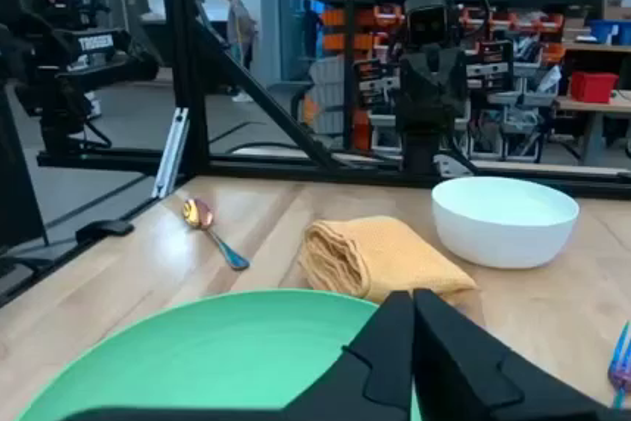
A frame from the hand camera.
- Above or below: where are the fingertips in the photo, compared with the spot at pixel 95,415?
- above
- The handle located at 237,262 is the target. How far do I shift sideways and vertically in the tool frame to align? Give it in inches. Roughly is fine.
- left 6 in / down 6 in
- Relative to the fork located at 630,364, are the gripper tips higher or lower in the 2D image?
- higher
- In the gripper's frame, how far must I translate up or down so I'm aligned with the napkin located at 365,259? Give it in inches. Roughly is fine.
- down 4 in
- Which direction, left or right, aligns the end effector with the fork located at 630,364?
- right
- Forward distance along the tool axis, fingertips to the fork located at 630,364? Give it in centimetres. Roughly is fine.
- 19 cm
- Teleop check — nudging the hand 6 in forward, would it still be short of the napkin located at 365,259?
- yes
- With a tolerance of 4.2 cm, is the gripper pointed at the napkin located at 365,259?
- no
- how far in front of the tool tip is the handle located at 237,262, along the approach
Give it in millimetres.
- 351 mm
